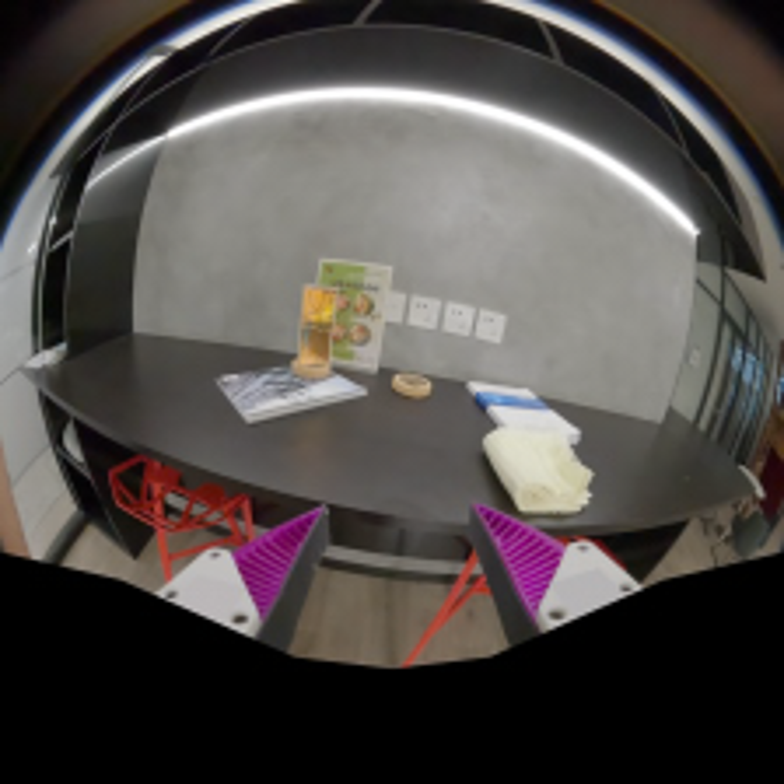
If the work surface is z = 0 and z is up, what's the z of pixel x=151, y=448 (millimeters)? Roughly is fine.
0 millimeters.
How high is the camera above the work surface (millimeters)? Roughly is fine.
290 millimeters.
